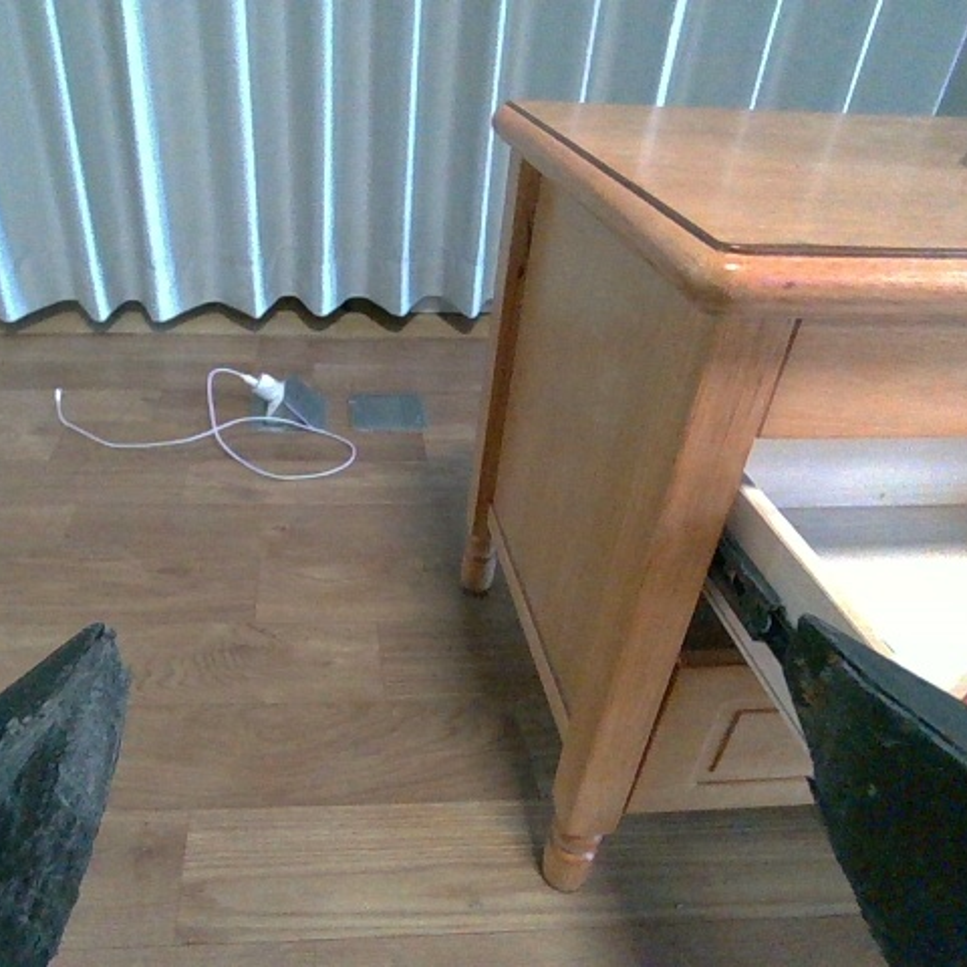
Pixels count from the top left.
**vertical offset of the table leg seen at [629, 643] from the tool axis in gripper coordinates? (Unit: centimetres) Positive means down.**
23.6

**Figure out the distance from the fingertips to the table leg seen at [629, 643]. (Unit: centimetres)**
38.9

